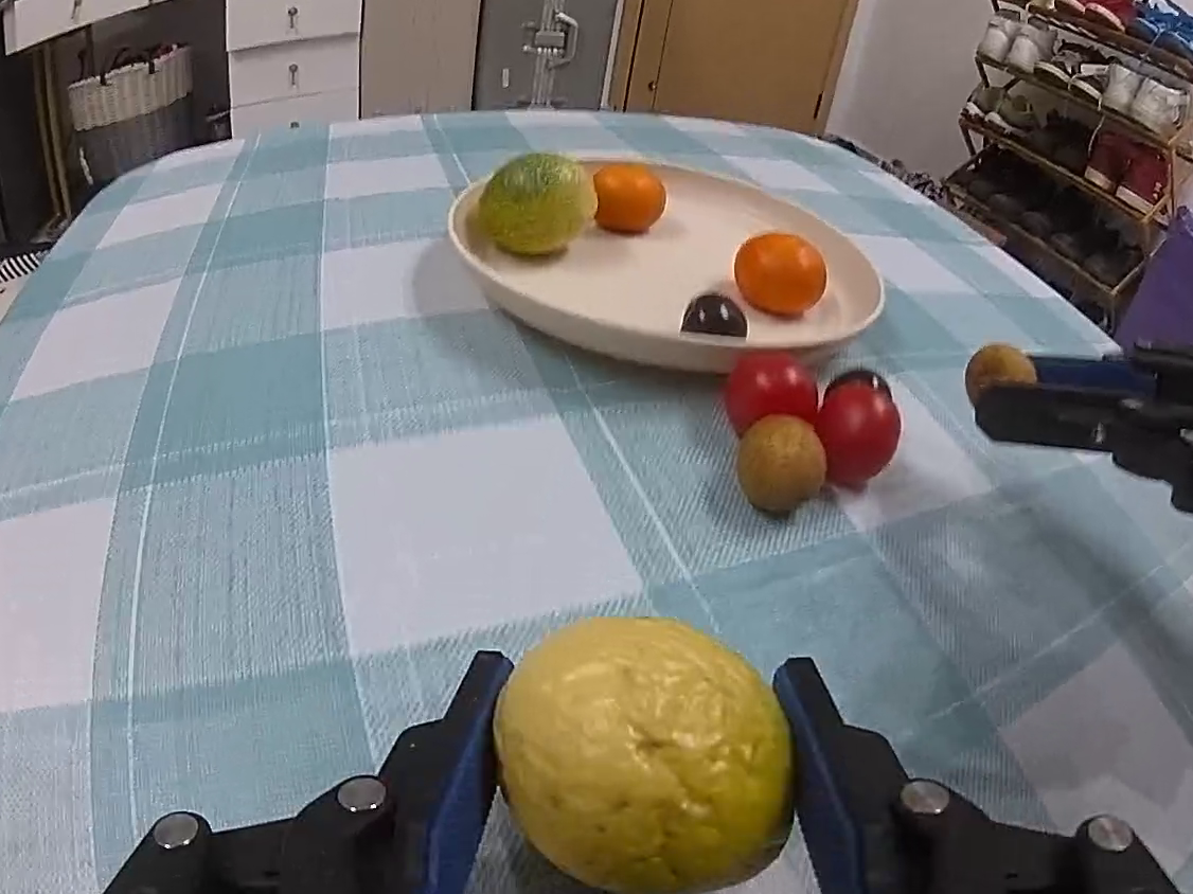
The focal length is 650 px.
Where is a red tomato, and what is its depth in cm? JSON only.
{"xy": [769, 383], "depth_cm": 22.6}
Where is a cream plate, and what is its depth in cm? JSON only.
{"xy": [617, 293], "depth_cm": 30.8}
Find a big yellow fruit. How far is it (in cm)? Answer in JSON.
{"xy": [640, 743], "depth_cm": 8.3}
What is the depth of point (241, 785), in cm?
12.8
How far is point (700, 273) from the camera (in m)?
0.336
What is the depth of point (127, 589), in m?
0.155
